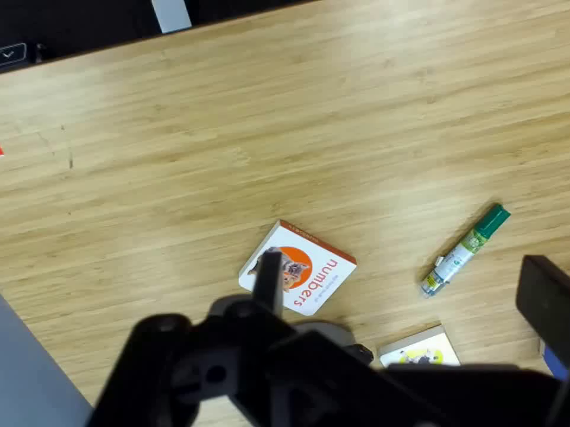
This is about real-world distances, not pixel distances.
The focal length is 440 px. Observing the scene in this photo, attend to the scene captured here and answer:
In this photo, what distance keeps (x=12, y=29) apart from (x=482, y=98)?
1.210 m

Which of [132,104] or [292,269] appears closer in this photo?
[132,104]

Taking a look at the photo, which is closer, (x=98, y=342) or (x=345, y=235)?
(x=345, y=235)

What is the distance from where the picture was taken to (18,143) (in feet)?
1.373

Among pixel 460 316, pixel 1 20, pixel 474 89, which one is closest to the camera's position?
pixel 474 89

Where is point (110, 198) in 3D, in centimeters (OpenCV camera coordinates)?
(-17.2, -1.4, 45.0)

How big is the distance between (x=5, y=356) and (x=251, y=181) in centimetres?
85.8

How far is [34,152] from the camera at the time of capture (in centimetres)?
42.3

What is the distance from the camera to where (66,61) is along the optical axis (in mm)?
380

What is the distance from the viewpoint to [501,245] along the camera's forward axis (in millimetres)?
487

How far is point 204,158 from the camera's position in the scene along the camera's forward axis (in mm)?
427

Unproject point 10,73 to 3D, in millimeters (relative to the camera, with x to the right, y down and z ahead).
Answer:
(-229, -117, 387)

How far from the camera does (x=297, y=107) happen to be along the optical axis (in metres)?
0.401

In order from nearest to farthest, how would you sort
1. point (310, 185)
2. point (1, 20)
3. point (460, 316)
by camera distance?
point (310, 185) < point (460, 316) < point (1, 20)

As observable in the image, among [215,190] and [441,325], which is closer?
[215,190]

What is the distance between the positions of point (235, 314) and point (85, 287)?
45.2 cm

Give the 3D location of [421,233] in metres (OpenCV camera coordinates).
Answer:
(0.153, 0.022, 0.478)

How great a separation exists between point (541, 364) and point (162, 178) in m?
0.575

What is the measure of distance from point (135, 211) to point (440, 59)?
0.329 m

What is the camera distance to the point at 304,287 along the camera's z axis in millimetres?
500

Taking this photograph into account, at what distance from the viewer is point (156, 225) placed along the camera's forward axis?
46.8cm

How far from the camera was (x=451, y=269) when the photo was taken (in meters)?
0.478

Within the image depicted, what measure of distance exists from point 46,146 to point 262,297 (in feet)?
1.223
